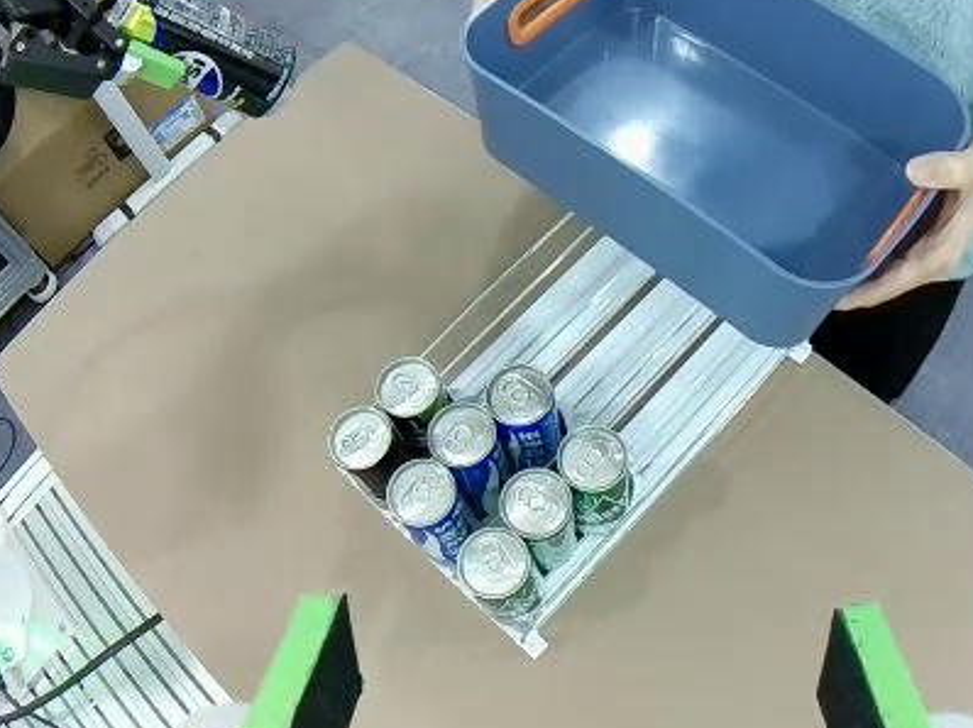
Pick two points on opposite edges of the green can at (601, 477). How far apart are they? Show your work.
Real span: about 4.4 cm
Edges: (570, 487), (628, 469)
Span in the image = sqrt((628 - 570)^2 + (487 - 469)^2) = 61 px
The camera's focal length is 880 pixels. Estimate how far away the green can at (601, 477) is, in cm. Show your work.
Distance from the camera = focal length * real span / span in the image = 880 * 4.4 / 61 = 63.5 cm
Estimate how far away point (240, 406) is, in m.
0.827
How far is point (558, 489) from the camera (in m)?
0.624
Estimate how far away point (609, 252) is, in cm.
86.3
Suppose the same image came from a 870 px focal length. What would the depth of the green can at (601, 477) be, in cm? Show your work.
Distance from the camera = focal length * real span / span in the image = 870 * 4.4 / 61 = 62.8 cm
